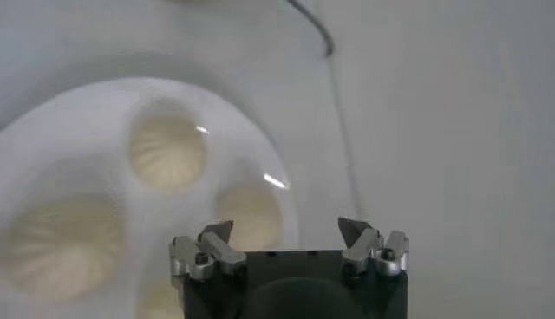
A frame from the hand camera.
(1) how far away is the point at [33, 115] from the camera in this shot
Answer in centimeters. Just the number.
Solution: 23.9
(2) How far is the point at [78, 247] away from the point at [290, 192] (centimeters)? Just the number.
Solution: 24.6
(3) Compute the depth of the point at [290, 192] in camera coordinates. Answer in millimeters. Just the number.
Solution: 396
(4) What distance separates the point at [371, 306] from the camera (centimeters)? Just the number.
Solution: 13.1
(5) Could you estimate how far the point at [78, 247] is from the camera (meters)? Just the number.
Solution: 0.231
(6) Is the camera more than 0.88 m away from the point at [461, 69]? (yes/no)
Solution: No
